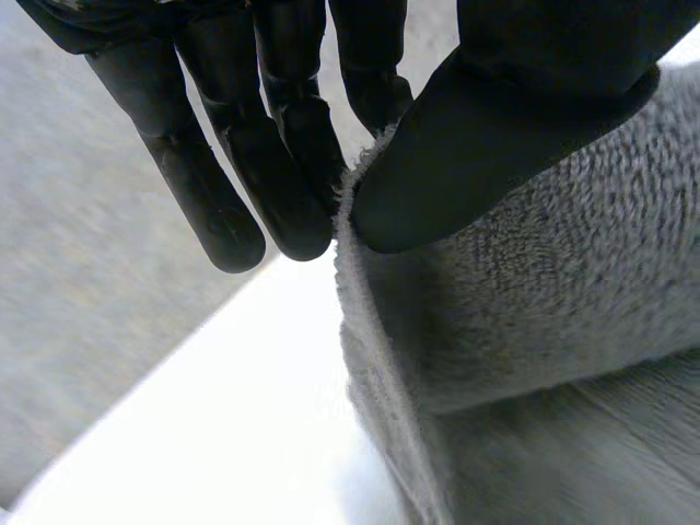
Camera-to-pixel (144, 205) range (inches)? No need to be exact. 24
please estimate depth for pixel (103, 238)
(Unit: inches) No need to be exact. 23
Checking: how far is pixel (95, 369) from my camera right now (inches)? No need to be exact. 24
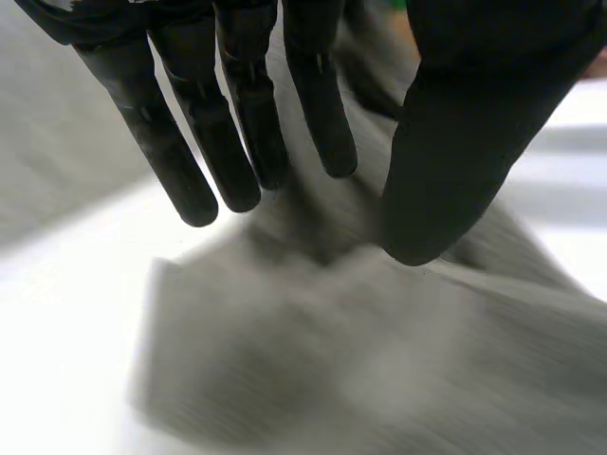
Camera-to-pixel (33, 237) range (inches)? No need to be exact. 24
please estimate depth for pixel (75, 241)
(Unit: inches) No need to be exact. 24
Checking: how far is pixel (86, 157) from my camera right now (inches)? No need to be exact. 26
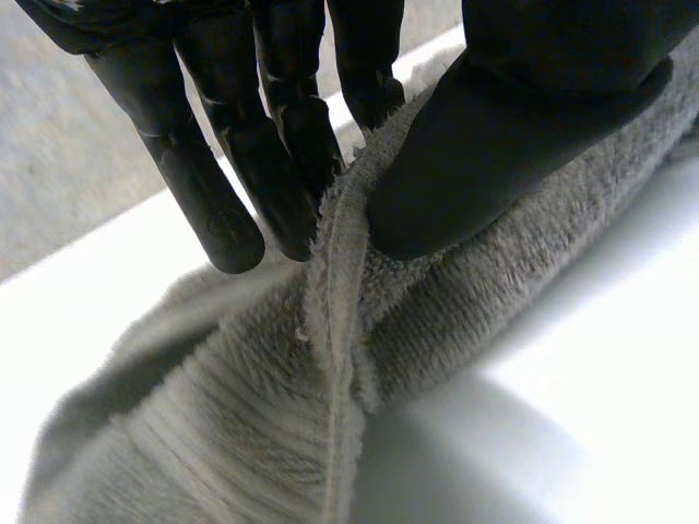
Camera-to-pixel (57, 86) range (inches)? No need to be exact. 21
please estimate depth for pixel (44, 44)
(Unit: inches) No need to be exact. 20
Checking: how far is pixel (54, 227) from my camera right now (inches)? No need to be exact. 22
